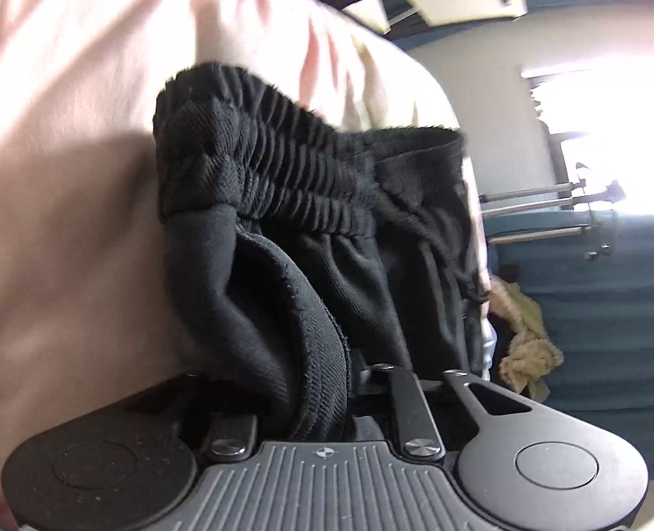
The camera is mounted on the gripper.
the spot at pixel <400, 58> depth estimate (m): 0.36
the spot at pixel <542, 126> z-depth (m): 1.21
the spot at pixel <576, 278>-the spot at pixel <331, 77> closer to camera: spot at pixel <331, 77>
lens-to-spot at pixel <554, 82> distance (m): 1.16
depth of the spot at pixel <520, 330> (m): 1.21
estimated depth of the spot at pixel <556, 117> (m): 1.22
